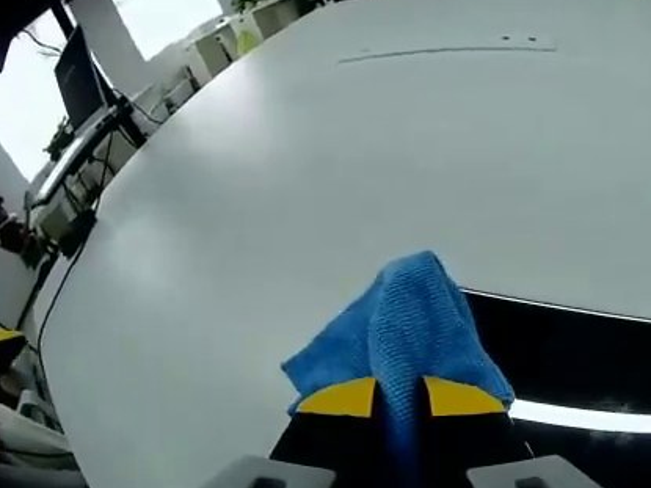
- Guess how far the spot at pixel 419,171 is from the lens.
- About 22.5 cm
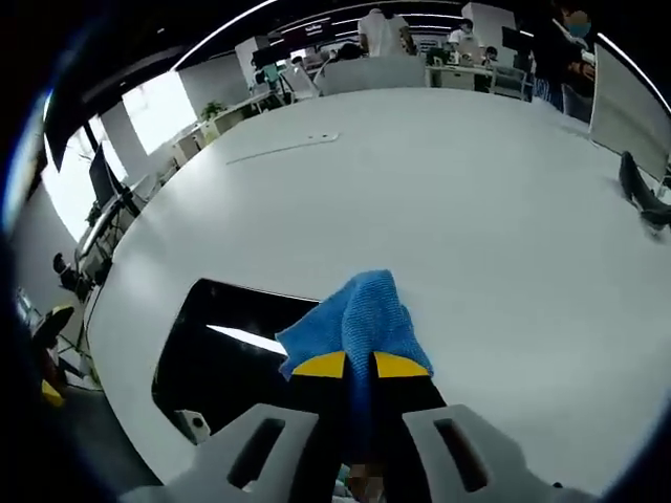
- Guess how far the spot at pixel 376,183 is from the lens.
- About 25.9 cm
